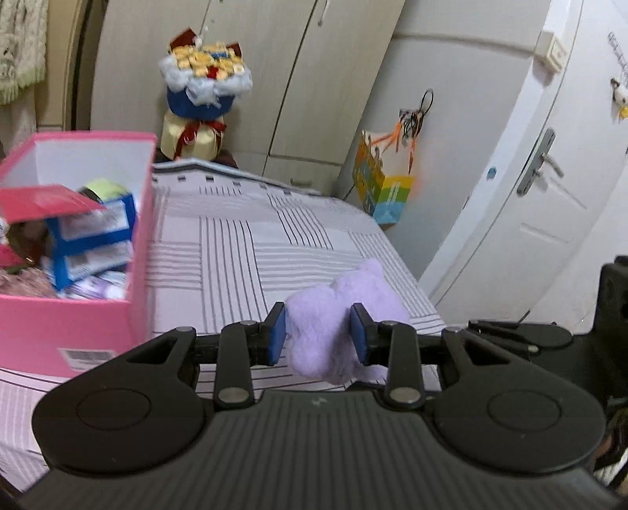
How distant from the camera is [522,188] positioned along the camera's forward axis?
2.232 ft

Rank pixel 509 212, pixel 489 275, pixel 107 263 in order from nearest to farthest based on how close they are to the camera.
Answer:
pixel 107 263
pixel 509 212
pixel 489 275

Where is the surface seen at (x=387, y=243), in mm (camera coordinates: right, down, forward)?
(133, 3, 542)

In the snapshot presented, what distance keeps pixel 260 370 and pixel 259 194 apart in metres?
0.34

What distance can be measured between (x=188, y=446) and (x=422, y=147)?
0.93 meters

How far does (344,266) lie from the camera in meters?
0.43

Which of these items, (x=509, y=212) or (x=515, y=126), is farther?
(x=509, y=212)

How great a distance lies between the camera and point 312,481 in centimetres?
3.8

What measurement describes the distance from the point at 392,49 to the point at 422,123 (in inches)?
18.10

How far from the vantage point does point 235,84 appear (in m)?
0.67

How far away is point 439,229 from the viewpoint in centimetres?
77.1

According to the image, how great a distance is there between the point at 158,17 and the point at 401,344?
1.06m

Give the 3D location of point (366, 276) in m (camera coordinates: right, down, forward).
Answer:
(0.031, 0.021, 0.177)

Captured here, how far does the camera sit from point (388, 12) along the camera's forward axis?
859mm

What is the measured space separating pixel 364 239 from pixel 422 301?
154mm

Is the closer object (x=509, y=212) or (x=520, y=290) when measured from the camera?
(x=509, y=212)

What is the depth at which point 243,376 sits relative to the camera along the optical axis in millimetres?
69

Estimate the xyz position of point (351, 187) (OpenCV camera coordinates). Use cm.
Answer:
(14.8, -23.2, 122.2)

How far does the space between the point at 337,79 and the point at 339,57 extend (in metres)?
0.09

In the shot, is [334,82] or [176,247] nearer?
[176,247]

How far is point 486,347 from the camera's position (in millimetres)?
83

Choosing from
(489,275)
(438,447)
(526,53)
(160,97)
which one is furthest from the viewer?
(489,275)

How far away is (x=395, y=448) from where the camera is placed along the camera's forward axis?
0.145 feet
